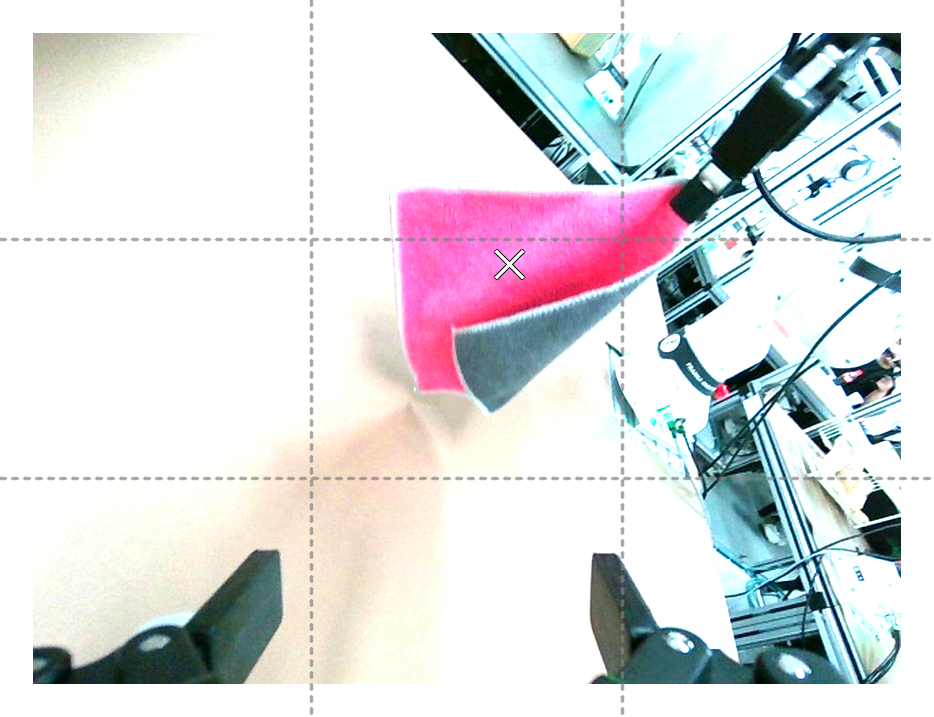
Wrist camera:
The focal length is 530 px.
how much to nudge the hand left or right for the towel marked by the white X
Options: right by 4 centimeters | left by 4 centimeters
right by 4 centimeters
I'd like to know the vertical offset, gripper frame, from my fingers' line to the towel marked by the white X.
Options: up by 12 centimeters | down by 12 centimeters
up by 12 centimeters
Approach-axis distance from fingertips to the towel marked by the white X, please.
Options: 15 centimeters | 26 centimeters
26 centimeters
